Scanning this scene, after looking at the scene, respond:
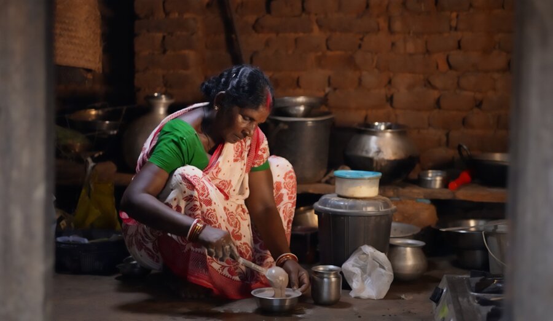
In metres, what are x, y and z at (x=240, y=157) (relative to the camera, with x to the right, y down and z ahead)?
(-0.18, -0.02, 3.72)

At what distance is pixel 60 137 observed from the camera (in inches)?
189

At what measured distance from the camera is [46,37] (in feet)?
3.71

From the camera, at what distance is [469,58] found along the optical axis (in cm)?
529

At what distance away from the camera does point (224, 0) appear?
17.7 ft

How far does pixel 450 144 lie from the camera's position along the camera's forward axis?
542 centimetres

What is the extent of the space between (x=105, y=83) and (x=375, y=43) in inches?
85.5

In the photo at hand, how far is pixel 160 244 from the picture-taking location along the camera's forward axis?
11.9 feet

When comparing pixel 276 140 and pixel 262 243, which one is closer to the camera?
pixel 262 243

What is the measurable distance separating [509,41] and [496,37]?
3.6 inches

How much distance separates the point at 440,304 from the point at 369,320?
643 millimetres

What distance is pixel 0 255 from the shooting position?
1.14 m

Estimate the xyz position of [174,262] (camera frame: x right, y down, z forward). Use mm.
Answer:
(-499, 496, 3625)

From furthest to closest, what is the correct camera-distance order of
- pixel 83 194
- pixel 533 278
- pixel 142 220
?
pixel 83 194, pixel 142 220, pixel 533 278

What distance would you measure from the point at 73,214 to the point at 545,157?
407 centimetres

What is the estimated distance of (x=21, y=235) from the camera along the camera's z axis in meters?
1.14

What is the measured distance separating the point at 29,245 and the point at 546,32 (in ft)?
2.68

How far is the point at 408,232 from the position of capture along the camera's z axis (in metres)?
4.61

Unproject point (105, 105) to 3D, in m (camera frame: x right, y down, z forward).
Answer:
(-1.28, -0.41, 5.59)

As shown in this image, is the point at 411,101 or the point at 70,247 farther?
the point at 411,101

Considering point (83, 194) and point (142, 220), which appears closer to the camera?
point (142, 220)

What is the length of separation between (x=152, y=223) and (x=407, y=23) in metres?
2.80

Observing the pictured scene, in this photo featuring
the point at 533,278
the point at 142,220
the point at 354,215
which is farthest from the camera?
the point at 354,215
